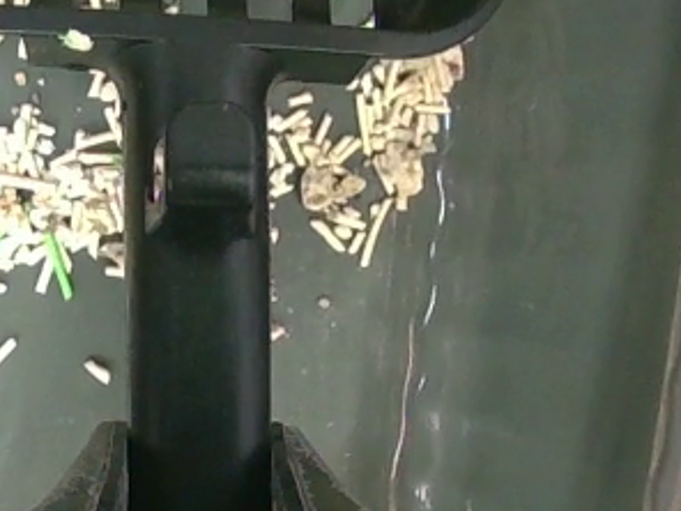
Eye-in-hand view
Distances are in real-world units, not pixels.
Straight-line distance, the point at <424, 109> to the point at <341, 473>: 85 millimetres.
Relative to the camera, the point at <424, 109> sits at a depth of 206 millimetres.
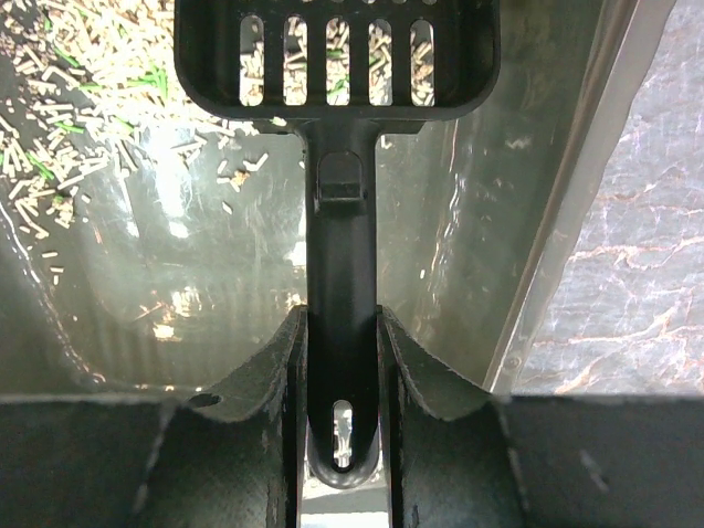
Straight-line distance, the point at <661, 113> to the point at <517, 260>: 120 millimetres.
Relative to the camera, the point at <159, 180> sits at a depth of 200 millimetres.
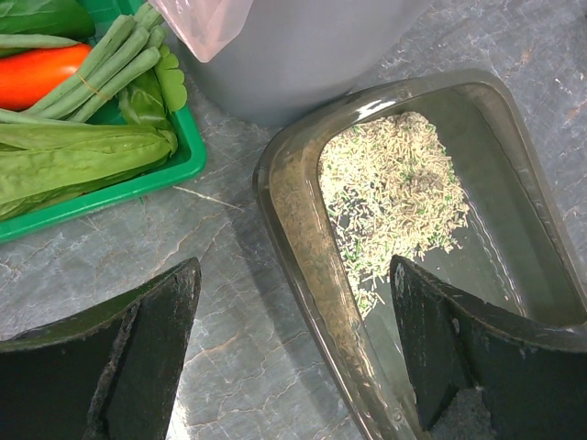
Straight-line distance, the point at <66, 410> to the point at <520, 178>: 397 millimetres.
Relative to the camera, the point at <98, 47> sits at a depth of 266 millimetres.
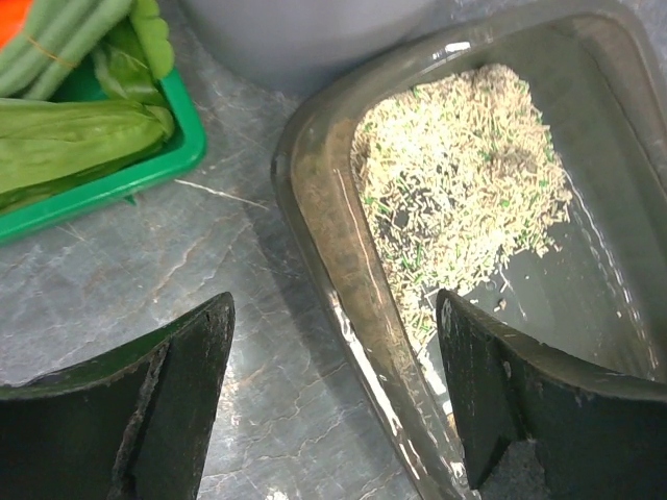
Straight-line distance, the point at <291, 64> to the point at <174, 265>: 160 millimetres.
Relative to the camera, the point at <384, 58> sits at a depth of 220 millimetres.
